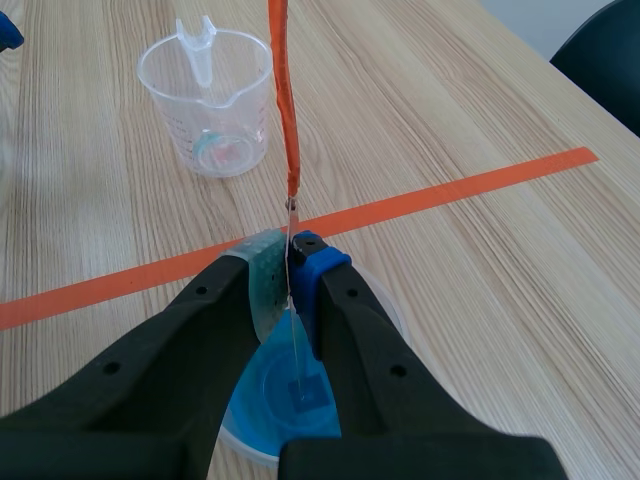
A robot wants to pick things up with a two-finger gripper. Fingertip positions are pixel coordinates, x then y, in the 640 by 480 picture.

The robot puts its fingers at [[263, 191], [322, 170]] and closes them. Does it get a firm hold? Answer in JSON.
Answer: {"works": true}

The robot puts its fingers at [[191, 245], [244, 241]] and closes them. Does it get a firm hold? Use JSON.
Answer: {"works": false, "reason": "misses"}

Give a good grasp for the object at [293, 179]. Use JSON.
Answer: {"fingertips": [[268, 188], [316, 190]]}

